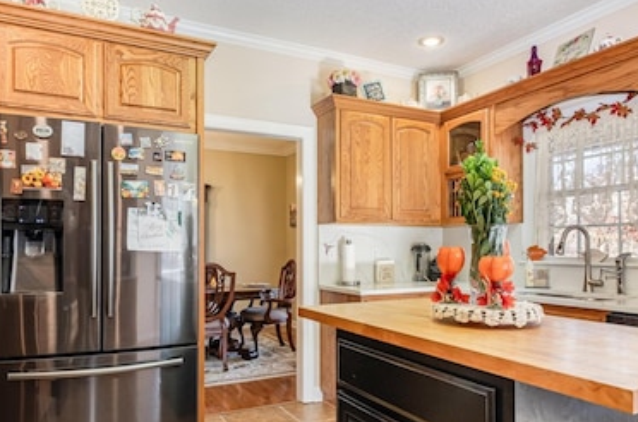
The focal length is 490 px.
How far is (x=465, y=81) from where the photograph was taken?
4.51 metres

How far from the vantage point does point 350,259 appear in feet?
13.1

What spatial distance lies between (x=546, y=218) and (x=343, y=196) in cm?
155

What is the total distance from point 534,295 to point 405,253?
1.44 metres

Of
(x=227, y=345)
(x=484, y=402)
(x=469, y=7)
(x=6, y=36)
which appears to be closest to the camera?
(x=484, y=402)

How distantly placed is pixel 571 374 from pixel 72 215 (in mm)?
2275

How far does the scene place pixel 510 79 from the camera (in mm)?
3973

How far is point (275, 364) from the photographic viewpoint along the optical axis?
5.14m

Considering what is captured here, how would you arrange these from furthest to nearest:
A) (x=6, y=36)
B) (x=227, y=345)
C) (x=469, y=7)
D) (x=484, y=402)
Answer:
(x=227, y=345) → (x=469, y=7) → (x=6, y=36) → (x=484, y=402)

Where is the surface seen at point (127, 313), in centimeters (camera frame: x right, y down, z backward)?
(-96, 52, -247)

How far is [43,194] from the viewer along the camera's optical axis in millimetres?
2375

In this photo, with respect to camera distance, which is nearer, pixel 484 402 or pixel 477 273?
pixel 484 402

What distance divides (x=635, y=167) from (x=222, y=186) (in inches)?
221

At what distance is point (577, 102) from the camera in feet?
11.4

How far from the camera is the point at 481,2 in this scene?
330 centimetres

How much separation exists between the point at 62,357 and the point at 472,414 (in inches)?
79.7

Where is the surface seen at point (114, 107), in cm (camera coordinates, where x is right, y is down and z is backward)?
(-105, -52, -259)

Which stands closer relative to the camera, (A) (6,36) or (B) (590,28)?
(A) (6,36)

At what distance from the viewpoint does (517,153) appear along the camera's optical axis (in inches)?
153

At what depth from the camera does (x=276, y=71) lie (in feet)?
13.0

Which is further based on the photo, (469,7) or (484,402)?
(469,7)

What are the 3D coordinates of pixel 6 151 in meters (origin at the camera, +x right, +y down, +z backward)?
(-1.45, -0.26, -2.35)

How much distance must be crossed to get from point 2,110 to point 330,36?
2.31 meters
